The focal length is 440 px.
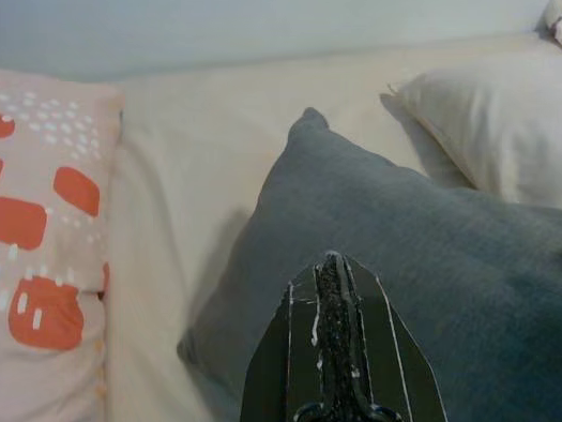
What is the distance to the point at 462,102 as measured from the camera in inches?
22.89

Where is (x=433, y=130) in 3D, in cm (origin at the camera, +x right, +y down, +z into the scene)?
(22.3, -11.8, 64.3)

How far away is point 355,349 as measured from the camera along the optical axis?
7.7cm

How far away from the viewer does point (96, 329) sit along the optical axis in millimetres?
400

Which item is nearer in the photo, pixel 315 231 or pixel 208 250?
pixel 315 231

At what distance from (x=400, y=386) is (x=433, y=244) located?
0.196m

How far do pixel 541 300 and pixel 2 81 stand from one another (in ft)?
1.954

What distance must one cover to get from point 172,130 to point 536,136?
1.621ft

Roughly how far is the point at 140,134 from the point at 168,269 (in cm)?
26.7

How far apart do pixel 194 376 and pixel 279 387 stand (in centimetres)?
37.9

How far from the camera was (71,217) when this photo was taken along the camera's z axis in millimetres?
434

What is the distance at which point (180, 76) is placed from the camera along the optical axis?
0.806 metres

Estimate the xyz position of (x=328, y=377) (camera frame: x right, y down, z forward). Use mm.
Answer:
(8, 28, 73)

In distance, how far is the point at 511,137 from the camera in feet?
1.657

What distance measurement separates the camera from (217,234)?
0.536 metres

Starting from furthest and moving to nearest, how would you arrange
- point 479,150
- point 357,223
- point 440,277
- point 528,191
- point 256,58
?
1. point 256,58
2. point 479,150
3. point 528,191
4. point 357,223
5. point 440,277

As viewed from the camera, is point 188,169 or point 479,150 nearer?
point 479,150

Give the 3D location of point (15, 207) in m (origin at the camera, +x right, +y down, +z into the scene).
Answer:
(-0.249, -0.003, 0.399)

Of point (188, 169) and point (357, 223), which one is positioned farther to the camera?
point (188, 169)

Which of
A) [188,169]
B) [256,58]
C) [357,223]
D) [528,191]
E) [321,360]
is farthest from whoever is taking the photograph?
[256,58]

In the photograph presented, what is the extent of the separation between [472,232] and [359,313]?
7.41 inches

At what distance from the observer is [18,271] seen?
1.189ft

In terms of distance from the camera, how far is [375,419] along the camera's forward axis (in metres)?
0.066
